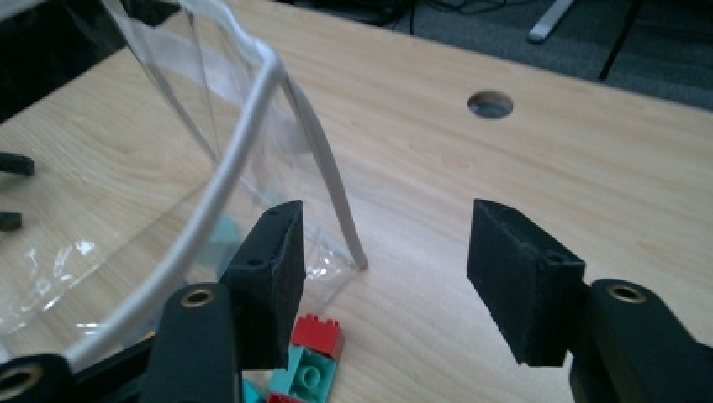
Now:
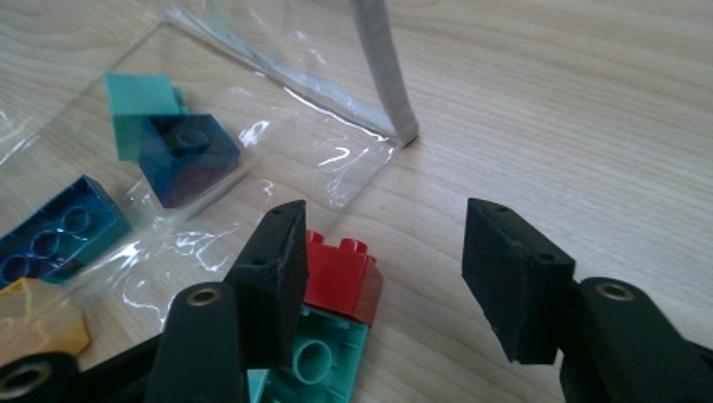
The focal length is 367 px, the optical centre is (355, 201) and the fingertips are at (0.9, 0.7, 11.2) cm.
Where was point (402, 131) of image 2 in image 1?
[357, 259]
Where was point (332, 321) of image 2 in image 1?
[319, 359]
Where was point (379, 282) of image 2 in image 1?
[342, 342]
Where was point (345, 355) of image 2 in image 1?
[324, 377]
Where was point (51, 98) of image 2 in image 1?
[141, 214]
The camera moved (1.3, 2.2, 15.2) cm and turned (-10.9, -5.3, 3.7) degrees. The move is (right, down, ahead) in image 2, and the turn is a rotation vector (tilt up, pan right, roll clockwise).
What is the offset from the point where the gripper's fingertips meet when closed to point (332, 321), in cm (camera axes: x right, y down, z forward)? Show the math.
Same point in image 1: (319, 359)
Lens distortion: small, but the parallax is too slight for a reliable depth
Depth by eye ≈ 11.9 cm
Right of the camera = (x − centre x) × depth / focal length = (332 − 355) × 11.9 / 367 = -0.7 cm
Down from the camera = (y − centre y) × depth / focal length = (321 − 201) × 11.9 / 367 = 3.9 cm
Offset = (right, down, depth) − fingertips = (-0.7, 3.9, 11.9) − (0.9, 0.7, 11.2) = (-1.6, 3.2, 0.7) cm
If I closed now, would that point be between the fingertips? no
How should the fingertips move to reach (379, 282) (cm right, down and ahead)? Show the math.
Same point in image 1: (342, 342)
Lens distortion: small, but the parallax is too slight for a reliable depth
Depth by eye ≈ 13.2 cm
Right of the camera = (x − centre x) × depth / focal length = (379 − 355) × 13.2 / 367 = 0.9 cm
Down from the camera = (y − centre y) × depth / focal length = (282 − 201) × 13.2 / 367 = 2.9 cm
Offset = (right, down, depth) − fingertips = (0.9, 2.9, 13.2) − (0.9, 0.7, 11.2) = (0.0, 2.2, 2.0) cm
If I closed now, would that point be between the fingertips? no
